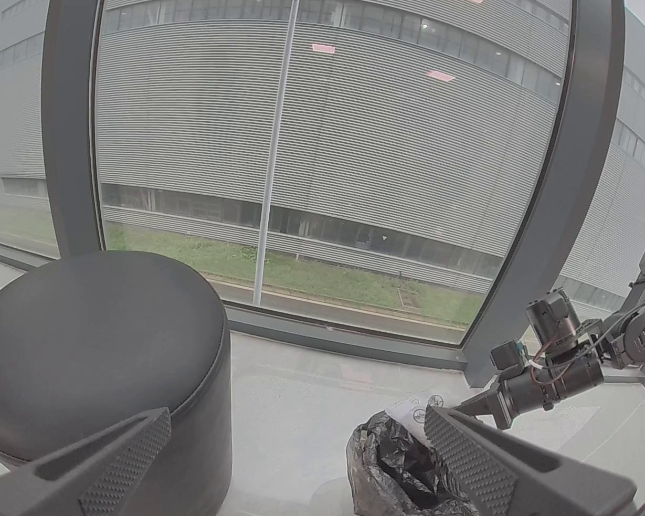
(1) Do you think point column 221, row 287 or point column 475, row 67 is closer to the camera? Tell me briefly.
Solution: Closer: point column 475, row 67
(2) Which is closest to the camera between point column 249, row 30 and point column 517, row 261? Tell me briefly.
Solution: Point column 249, row 30 is the nearer one.
(3) Between point column 249, row 30 and point column 221, row 287, how far is it? Tell me briefly.
Solution: Around 0.775 m, point to point.
